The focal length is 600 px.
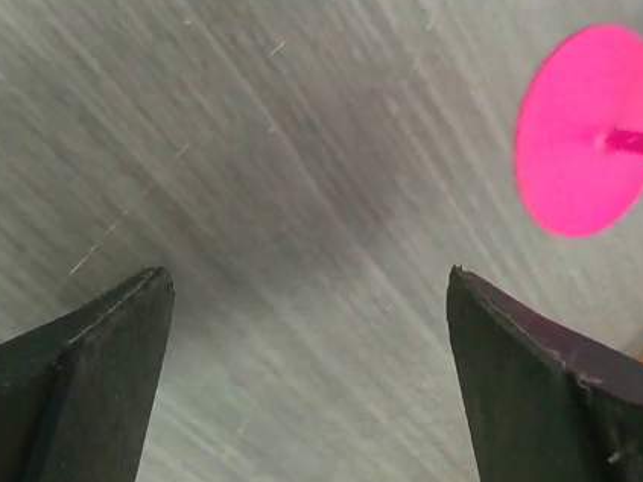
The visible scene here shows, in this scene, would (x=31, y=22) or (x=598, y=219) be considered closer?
(x=31, y=22)

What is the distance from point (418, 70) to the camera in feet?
0.557

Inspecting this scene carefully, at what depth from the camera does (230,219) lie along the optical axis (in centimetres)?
15.7

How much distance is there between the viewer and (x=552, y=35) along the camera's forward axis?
189 mm

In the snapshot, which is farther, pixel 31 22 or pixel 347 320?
pixel 347 320

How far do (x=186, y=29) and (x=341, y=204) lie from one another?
0.064 metres

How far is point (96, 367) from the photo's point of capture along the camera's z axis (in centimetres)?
10.2

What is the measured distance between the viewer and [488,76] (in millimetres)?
182

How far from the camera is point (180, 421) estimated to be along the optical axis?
16.8 cm

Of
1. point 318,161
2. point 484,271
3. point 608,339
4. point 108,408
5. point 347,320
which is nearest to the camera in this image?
point 108,408

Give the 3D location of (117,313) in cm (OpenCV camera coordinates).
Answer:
(-3.8, 1.4, 11.2)

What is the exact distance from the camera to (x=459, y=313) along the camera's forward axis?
0.139m

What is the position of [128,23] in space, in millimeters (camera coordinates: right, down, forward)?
(-44, -49, 131)

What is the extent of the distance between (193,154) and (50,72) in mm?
37

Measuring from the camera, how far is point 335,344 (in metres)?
0.185

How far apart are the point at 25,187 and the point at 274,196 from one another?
6.1 centimetres

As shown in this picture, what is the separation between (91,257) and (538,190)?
146mm

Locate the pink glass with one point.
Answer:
(592, 128)
